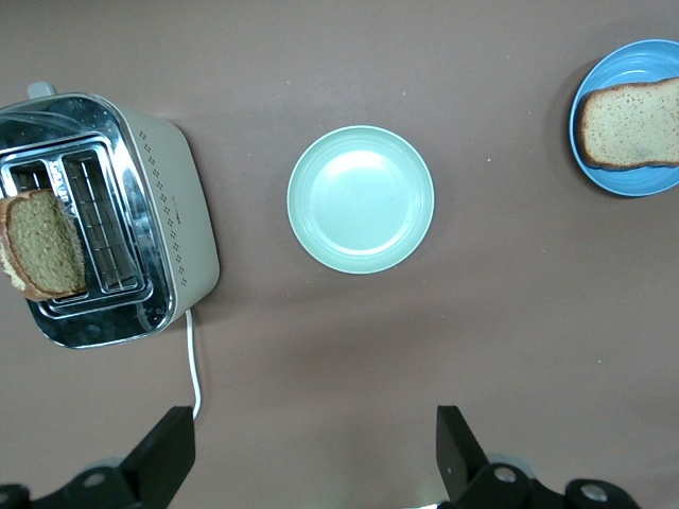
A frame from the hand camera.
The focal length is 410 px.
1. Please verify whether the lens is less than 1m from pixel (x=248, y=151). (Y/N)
Y
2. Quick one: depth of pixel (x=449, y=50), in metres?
0.545m
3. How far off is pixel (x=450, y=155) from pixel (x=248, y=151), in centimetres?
27.9cm
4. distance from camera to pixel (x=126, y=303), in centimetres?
41.6cm
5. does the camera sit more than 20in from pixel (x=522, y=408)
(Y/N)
Y
